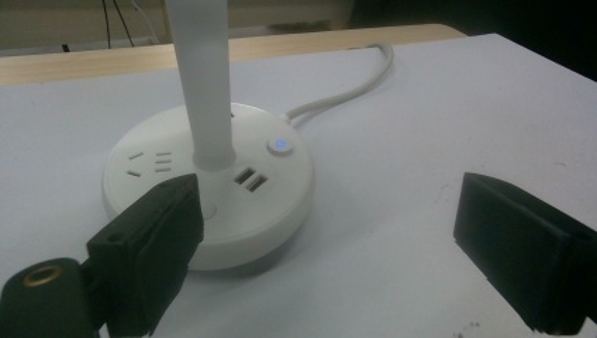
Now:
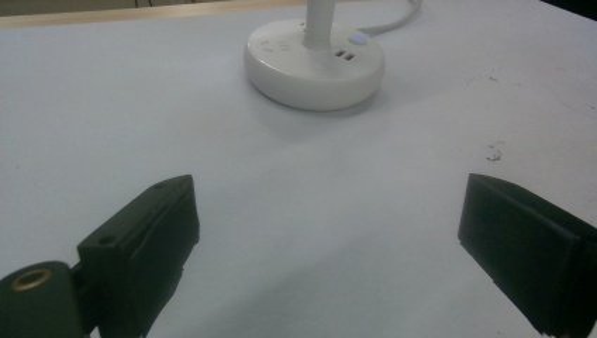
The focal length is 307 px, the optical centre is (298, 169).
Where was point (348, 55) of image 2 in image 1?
[257, 179]
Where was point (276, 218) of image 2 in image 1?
out of view
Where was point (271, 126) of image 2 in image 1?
hidden
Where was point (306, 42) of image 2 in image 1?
[196, 157]
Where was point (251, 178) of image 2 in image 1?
out of view
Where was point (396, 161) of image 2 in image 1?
out of view
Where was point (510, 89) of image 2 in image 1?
hidden
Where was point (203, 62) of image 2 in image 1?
[67, 166]
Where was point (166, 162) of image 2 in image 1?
out of view
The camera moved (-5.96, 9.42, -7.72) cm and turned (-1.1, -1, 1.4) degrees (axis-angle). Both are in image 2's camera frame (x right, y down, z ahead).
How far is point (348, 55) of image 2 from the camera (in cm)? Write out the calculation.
Same point in image 1: (257, 179)
Lens distortion: small
Corrected for the turn = (257, 179) rotated by (1.1, 1, -1.4) degrees = (263, 174)
Shift in y = 174 − 55 = 119 px
Pixels from centre = 174 − 169 = 5 px
Depth = (focal length × move down − pixels from centre × move ahead) / shift = (307 × 9.42 − 5 × (-7.72)) / 119 = (2891.94 − (-38.6)) / 119 = 2930.54 / 119 = 24.6 cm
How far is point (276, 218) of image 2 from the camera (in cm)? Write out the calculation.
Same point in image 1: out of view, so can't triangulate
Depth ≈ 16.6 cm
